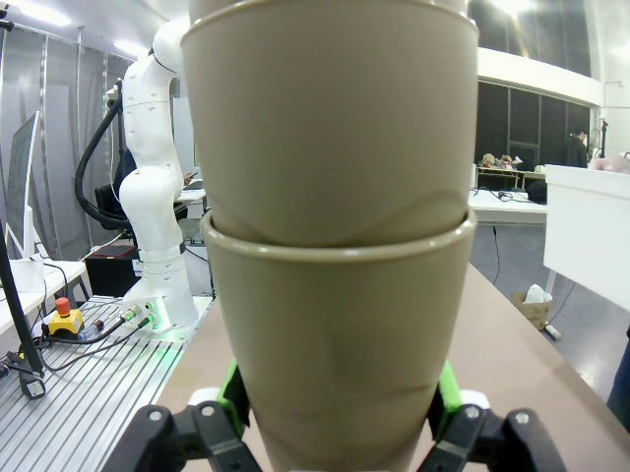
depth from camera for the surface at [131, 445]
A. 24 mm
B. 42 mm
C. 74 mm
C. 74 mm
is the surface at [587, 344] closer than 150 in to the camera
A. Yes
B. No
A. Yes
